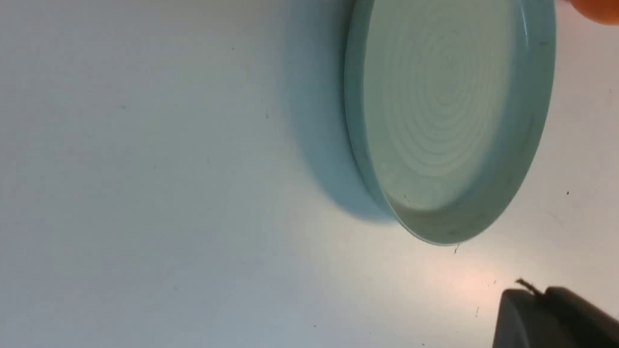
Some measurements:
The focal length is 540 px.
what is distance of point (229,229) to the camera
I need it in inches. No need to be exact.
9 inches
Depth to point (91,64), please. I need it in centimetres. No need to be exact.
17 centimetres
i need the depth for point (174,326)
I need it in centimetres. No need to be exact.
21 centimetres
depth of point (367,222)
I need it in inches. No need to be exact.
11 inches
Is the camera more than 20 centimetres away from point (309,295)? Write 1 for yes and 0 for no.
1
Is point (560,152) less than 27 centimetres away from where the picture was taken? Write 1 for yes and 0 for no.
0
